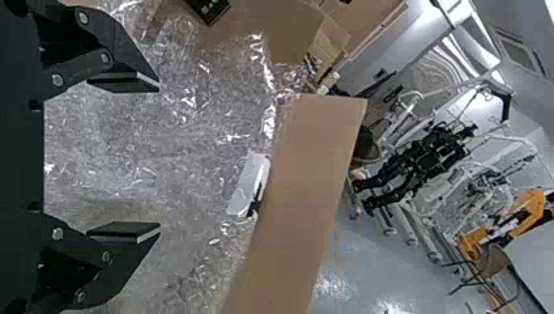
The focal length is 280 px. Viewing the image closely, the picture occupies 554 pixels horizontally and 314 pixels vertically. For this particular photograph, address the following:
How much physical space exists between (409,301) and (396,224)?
1.16m

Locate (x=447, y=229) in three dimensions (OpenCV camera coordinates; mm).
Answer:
(2764, 1225, 4674)

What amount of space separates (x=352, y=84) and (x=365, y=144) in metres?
3.67

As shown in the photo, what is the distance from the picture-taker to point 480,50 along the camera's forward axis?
5.22m

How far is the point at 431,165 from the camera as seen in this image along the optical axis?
2909 mm

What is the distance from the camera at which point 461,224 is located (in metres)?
4.56

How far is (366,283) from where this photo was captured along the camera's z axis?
2274 mm

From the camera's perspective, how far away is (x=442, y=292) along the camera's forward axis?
3.22 metres

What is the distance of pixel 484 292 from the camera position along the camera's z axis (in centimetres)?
427.8

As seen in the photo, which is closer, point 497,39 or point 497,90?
point 497,90

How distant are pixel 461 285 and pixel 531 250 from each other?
362.8 centimetres

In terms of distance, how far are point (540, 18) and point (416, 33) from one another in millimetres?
1694

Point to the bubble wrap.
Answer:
(190,136)

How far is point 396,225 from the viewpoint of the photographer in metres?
3.56

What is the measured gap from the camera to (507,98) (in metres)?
2.50

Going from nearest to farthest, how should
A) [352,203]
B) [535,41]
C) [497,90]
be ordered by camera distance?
[497,90], [352,203], [535,41]

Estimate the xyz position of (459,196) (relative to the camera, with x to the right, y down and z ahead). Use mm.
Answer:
(2745, 633, 4336)

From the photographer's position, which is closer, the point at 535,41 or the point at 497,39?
the point at 535,41
